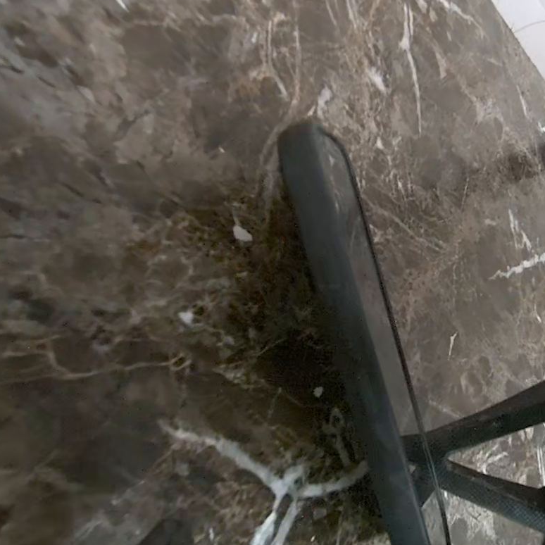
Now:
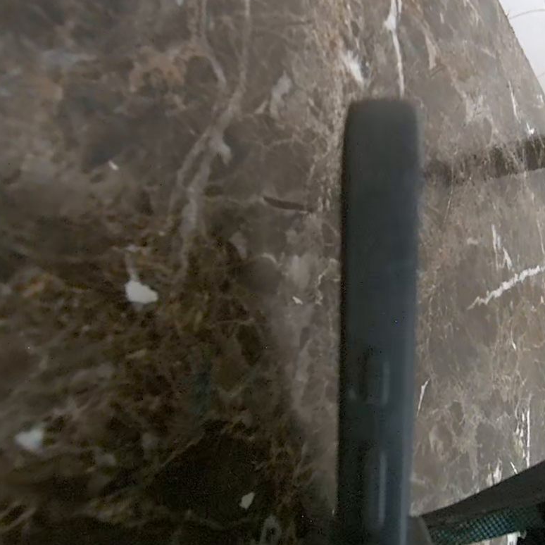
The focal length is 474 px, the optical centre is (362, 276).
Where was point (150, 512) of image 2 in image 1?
[255, 382]
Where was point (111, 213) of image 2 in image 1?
[222, 180]
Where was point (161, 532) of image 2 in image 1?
[263, 398]
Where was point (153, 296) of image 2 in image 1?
[250, 237]
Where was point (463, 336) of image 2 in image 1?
[487, 301]
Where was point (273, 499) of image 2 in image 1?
[337, 396]
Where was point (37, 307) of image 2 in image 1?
[185, 235]
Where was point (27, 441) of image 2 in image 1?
[184, 317]
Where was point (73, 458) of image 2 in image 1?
[209, 334]
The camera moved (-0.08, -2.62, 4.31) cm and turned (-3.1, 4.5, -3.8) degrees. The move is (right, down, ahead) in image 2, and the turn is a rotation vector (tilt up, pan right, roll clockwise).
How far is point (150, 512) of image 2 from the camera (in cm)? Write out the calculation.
Match in image 1: (255, 382)
Lens distortion: small, but non-square pixels can throw off triangulation
Depth ≈ 9.8 cm
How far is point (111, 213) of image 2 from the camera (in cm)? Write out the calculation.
Match in image 1: (222, 180)
Lens distortion: small, but non-square pixels can throw off triangulation
Depth ≈ 9.6 cm
